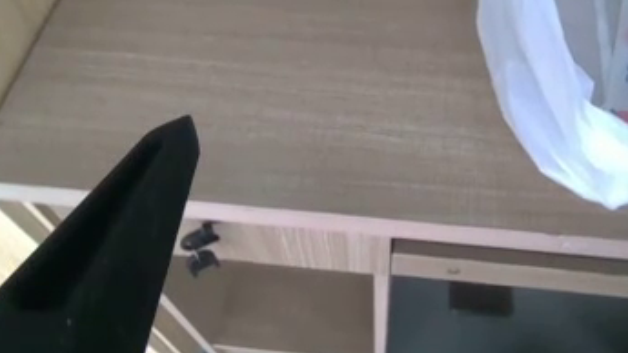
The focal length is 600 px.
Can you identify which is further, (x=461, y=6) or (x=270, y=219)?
(x=461, y=6)

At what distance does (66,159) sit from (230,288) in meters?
0.603

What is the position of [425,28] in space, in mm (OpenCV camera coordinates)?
(99, -131, 521)

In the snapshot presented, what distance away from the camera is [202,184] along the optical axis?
45.1 centimetres

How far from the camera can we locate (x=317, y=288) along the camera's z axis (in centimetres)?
102.6

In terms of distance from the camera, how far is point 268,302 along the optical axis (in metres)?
1.020

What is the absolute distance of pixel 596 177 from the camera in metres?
0.365

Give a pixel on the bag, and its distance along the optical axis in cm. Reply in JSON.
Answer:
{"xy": [610, 2], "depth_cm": 51.4}

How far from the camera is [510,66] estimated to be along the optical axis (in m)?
0.402

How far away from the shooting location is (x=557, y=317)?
109.0cm

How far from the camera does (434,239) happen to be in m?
0.435

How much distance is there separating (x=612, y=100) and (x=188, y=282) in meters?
0.607

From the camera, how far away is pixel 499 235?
421 mm

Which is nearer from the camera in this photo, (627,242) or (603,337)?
(627,242)

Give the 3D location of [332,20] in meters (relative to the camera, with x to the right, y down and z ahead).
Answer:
(0.018, -0.138, 0.531)

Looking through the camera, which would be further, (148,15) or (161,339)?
(161,339)

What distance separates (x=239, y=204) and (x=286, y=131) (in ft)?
0.232

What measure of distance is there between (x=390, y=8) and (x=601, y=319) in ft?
2.726
